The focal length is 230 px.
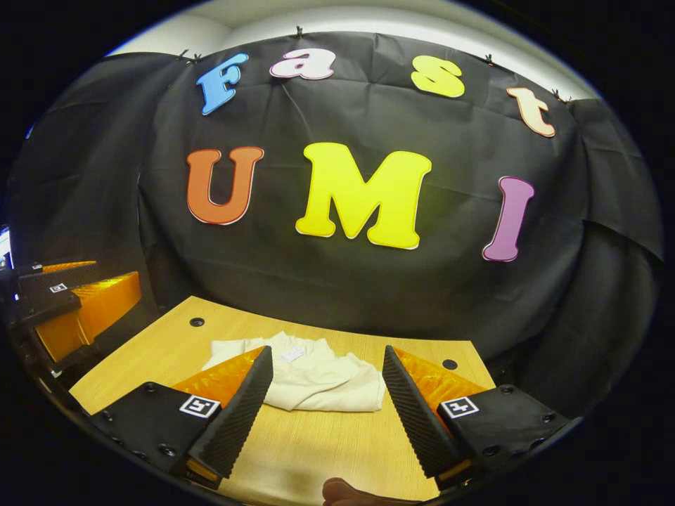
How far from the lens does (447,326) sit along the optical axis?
72.8 centimetres

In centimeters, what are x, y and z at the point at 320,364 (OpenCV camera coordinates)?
(-4.6, 35.8, 56.7)

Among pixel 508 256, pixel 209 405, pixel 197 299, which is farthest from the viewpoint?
pixel 197 299

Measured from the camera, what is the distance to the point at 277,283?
0.738 m

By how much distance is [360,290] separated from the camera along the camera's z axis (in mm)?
718

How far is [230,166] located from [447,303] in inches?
36.52

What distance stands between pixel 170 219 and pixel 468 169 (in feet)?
3.686

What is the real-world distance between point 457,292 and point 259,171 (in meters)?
0.809

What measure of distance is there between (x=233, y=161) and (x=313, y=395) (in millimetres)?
831

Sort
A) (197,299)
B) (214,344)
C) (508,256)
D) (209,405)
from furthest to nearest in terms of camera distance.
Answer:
1. (197,299)
2. (508,256)
3. (214,344)
4. (209,405)

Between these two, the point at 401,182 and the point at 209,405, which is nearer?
the point at 209,405

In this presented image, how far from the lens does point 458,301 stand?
0.698m

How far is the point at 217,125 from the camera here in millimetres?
637

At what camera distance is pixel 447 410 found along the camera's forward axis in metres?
0.061

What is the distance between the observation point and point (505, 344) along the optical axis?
71.7 cm

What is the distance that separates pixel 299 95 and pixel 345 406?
3.487 ft

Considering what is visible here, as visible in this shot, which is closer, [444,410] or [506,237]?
[444,410]

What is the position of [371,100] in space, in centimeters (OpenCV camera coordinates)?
(12.2, -58.7, 59.0)

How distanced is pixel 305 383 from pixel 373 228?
0.532 meters

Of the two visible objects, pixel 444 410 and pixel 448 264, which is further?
pixel 448 264

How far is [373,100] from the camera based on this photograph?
0.591 m

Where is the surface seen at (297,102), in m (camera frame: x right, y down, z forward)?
(-0.129, -0.592, 0.604)

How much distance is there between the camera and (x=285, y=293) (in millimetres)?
745
